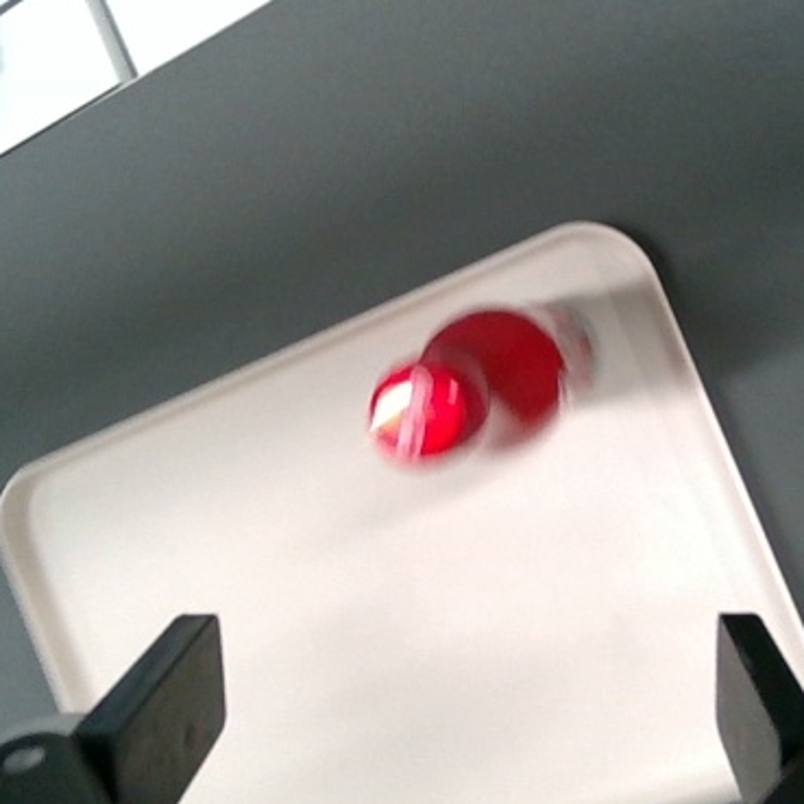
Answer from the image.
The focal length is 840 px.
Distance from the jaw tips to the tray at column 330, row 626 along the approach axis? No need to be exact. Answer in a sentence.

The fingertips would come level with the tray at column 330, row 626 after a forward move of 0.26 m.

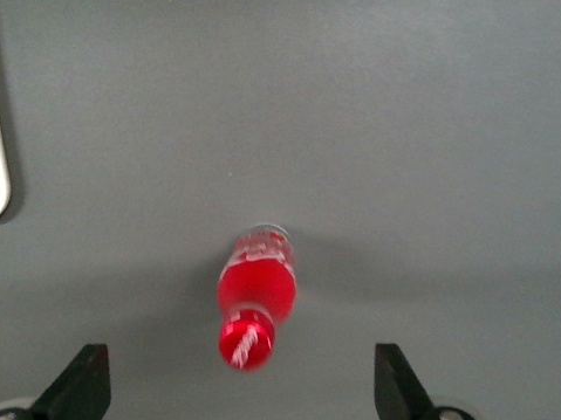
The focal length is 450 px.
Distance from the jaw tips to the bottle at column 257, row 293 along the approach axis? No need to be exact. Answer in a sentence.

The fingertips would come level with the bottle at column 257, row 293 after a forward move of 0.11 m.

